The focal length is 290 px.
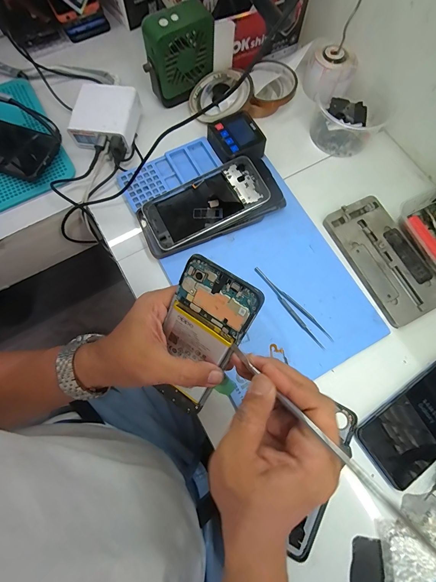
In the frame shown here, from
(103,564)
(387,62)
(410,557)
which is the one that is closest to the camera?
(103,564)

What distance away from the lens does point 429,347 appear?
0.373m

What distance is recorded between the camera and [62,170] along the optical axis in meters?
0.432

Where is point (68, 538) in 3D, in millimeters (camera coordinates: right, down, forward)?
(-112, 185, 216)

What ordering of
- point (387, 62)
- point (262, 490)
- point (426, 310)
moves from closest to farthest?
point (262, 490), point (426, 310), point (387, 62)

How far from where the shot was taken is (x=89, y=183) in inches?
16.63

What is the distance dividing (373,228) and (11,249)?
0.528 metres

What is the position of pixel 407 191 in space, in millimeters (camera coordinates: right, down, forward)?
(286, -150, 436)

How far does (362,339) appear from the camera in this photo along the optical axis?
0.365 m

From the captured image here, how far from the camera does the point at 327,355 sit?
357 mm

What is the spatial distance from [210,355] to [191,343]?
2.1 cm

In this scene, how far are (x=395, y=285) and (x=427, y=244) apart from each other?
0.071 m

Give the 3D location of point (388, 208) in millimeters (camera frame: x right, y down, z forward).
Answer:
(250, -121, 423)

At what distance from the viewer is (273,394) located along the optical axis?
0.679 ft

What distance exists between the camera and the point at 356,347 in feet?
1.190

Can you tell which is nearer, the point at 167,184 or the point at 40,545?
the point at 40,545

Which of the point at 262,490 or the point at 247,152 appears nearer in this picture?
the point at 262,490

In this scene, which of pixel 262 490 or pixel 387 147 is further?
pixel 387 147

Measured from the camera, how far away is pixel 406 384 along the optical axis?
36.1 cm

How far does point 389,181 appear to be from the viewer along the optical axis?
0.444 m

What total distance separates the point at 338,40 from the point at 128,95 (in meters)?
0.345

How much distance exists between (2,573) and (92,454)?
0.424 ft

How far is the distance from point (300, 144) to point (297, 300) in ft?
0.877
